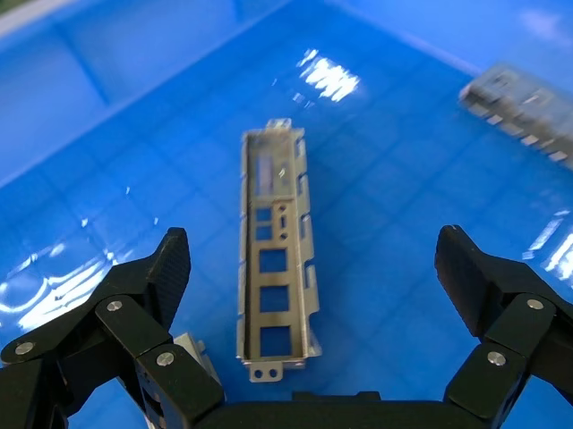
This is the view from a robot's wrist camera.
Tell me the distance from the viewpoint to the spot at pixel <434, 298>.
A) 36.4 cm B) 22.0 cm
B
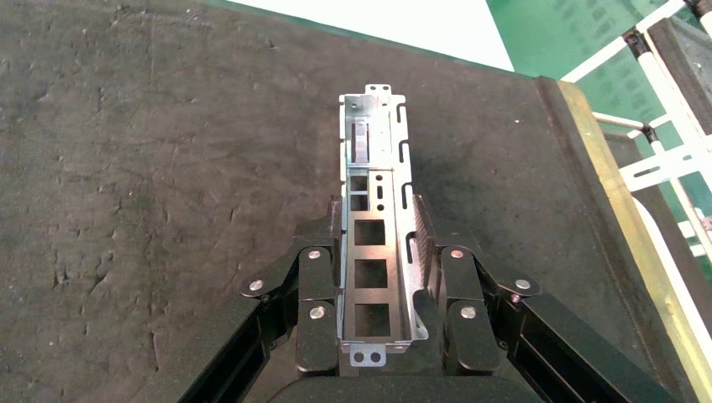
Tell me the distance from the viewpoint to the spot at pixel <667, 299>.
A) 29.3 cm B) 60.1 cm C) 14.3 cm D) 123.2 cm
A
